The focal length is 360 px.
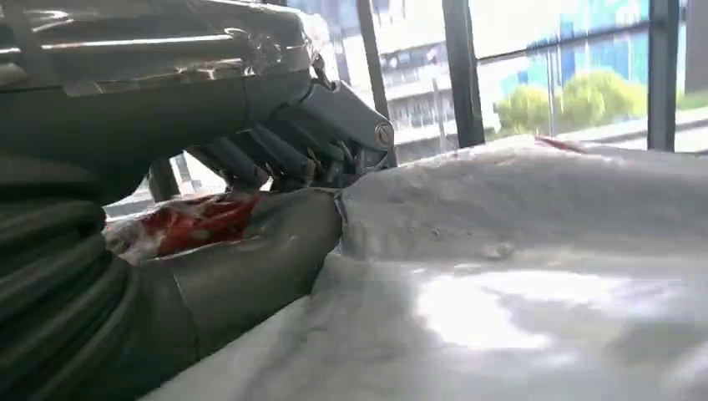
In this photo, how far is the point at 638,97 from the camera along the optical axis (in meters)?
2.196

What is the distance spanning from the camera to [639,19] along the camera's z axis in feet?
6.763

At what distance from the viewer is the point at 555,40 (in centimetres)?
215.4

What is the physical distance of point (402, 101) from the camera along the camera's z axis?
7.792 feet

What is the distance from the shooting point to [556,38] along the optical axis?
2.152m

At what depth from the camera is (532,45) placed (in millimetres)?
2181

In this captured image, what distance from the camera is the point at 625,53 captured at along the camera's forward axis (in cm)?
212.6

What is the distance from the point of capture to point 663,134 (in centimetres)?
221.7

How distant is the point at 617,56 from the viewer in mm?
2138
